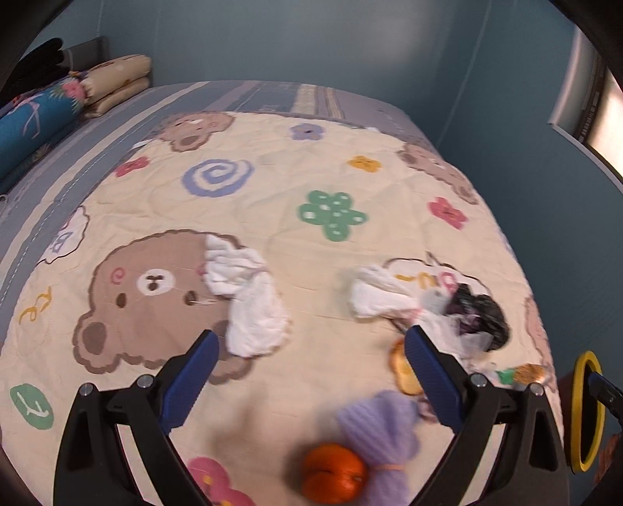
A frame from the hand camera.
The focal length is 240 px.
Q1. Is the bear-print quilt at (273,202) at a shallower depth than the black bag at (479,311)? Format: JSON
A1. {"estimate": false}

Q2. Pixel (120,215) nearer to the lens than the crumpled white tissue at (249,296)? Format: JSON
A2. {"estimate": false}

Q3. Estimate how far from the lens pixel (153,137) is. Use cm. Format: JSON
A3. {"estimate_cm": 42.4}

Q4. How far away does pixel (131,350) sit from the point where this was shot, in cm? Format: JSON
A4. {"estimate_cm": 17.6}

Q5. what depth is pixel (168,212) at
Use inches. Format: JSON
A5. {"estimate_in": 11.3}

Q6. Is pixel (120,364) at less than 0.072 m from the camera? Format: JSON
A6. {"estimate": false}

